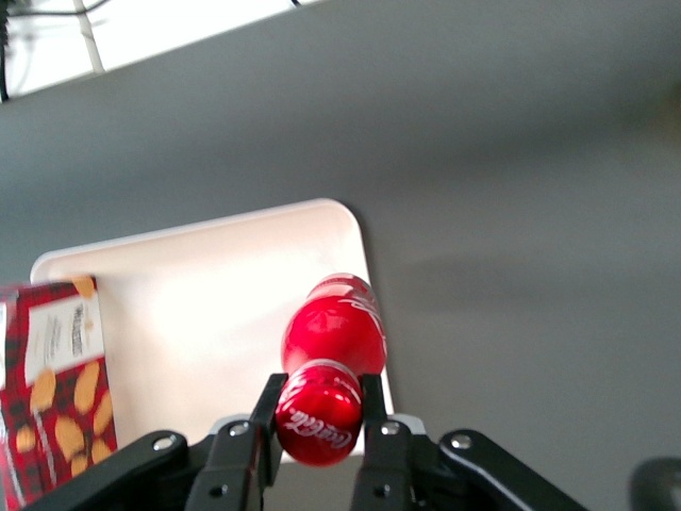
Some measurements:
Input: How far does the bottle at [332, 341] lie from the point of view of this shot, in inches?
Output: Maybe 6.3 in.
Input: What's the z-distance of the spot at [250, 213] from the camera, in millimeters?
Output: I'd estimate 429 mm.
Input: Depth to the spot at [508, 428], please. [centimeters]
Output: Roughly 41.4 cm from the viewpoint.
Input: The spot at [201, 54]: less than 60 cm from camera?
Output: yes
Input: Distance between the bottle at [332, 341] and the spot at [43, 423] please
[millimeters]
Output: Straight line: 375 mm.
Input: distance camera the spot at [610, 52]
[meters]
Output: Its depth is about 0.377 m.
